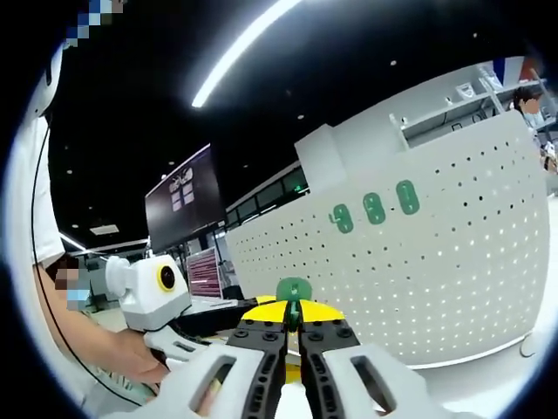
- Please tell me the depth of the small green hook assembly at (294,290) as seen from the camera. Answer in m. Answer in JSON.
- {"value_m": 0.12}
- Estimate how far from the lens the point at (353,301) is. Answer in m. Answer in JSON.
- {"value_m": 0.27}
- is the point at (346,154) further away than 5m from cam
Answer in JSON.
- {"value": false}
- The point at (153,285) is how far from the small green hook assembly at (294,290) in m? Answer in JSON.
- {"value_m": 0.12}
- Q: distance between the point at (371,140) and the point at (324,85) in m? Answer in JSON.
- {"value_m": 1.08}
